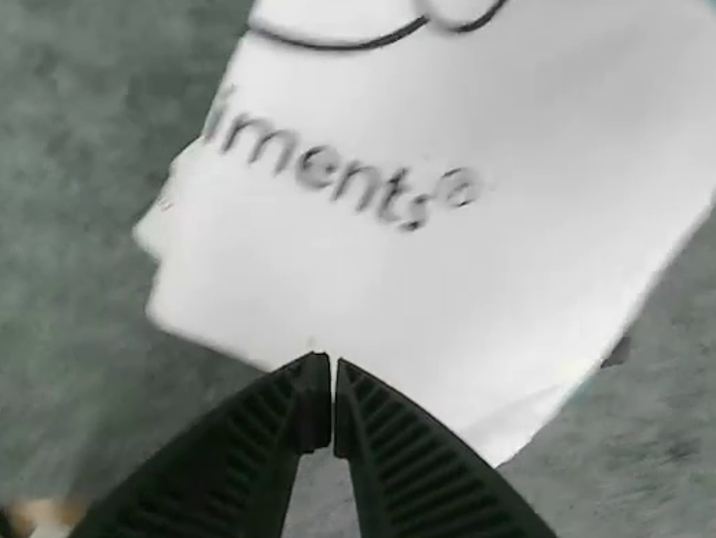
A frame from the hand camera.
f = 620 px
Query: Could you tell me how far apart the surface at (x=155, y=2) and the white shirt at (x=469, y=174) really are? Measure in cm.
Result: 12.2 centimeters
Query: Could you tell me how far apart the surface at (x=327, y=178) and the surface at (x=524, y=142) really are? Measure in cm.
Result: 6.1 centimeters
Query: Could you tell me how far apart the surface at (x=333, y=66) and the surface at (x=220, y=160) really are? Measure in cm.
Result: 4.3 centimeters
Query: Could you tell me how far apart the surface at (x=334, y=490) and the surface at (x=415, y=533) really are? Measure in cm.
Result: 19.6 centimeters
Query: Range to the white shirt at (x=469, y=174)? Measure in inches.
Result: 7.5 inches
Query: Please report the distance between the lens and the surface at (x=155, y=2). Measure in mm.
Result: 213 millimeters
